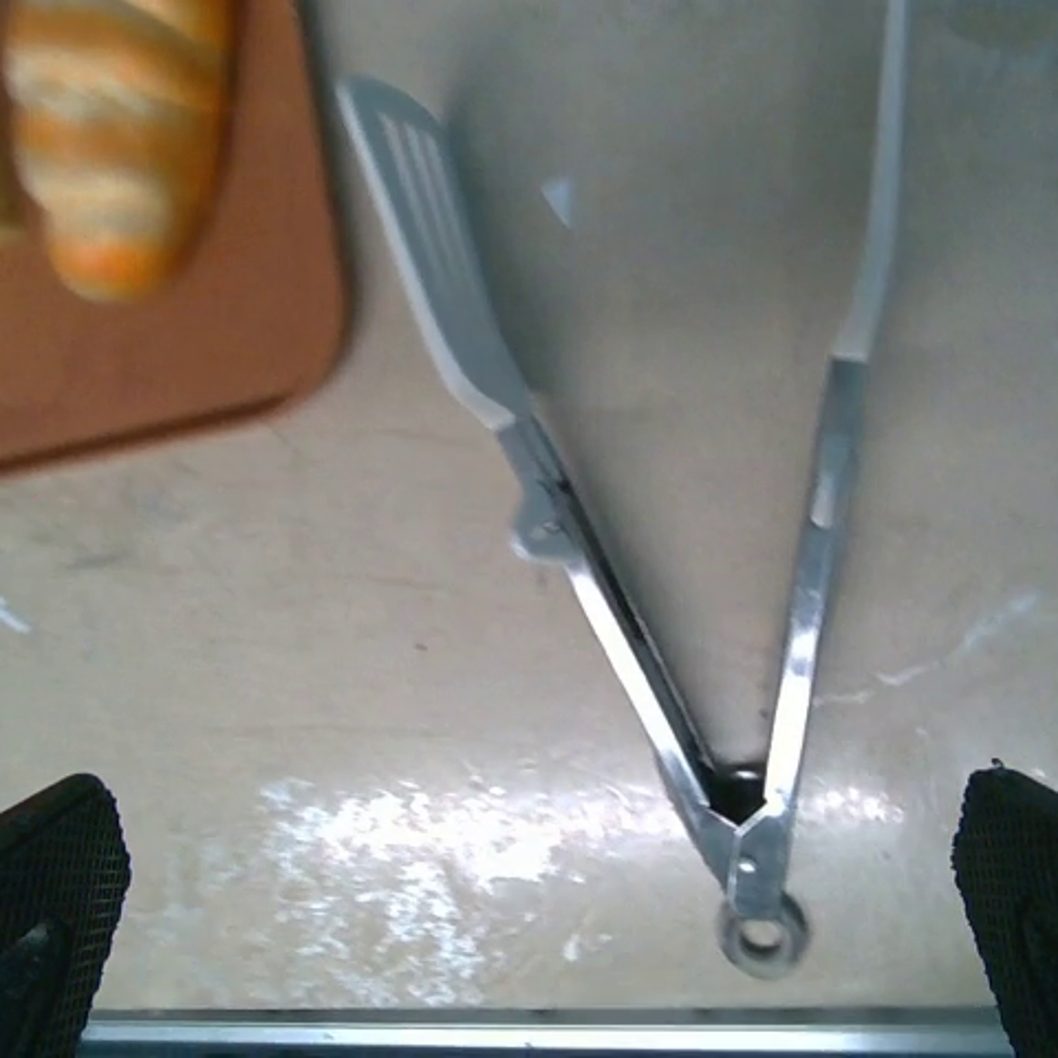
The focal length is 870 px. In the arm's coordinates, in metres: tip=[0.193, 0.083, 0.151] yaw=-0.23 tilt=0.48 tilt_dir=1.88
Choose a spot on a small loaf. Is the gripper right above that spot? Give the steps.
Small loaf: at (120, 82)
Going straight down, the gripper lands at: (681, 603)
Gap right in the picture ≈ -0.147 m
Gap up in the picture ≈ 0.144 m
Picture right, in the arm's axes = (cos(yaw), sin(yaw)) = (cos(-0.23), sin(-0.23)) = (0.974, -0.228)
Picture up, in the arm's axes = (-sin(yaw), cos(yaw)) = (0.228, 0.974)
Move = gap right × picture right + gap up × picture up = -0.147 × (0.974, -0.228) + 0.144 × (0.228, 0.974) = (-0.110, 0.174) m
Goal = tip + move = (0.193, 0.083) + (-0.110, 0.174) = (0.083, 0.257) m
Length of the move = √((-0.110)² + 0.174²) = 0.206 m
Lined up (within 0.02 m)? 0.206 ≥ 0.02, so no
